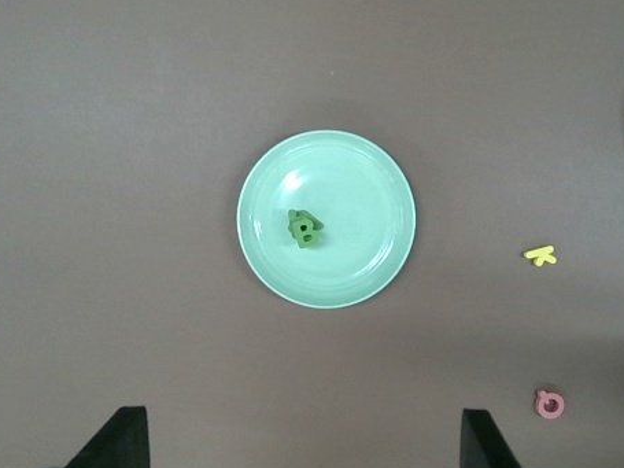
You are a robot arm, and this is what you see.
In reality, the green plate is 199 mm wide.
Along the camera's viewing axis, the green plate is 613 mm out.
